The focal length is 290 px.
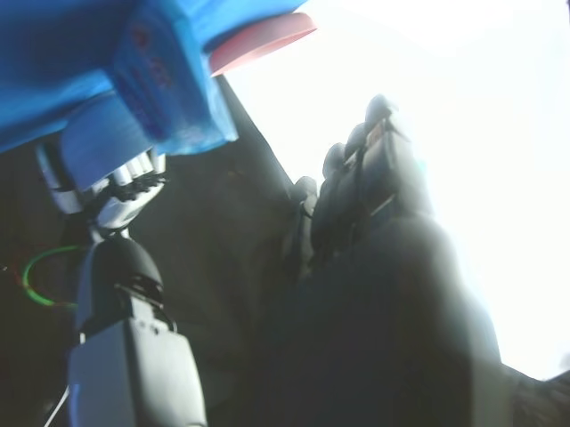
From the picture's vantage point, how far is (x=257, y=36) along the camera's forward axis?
0.291 m
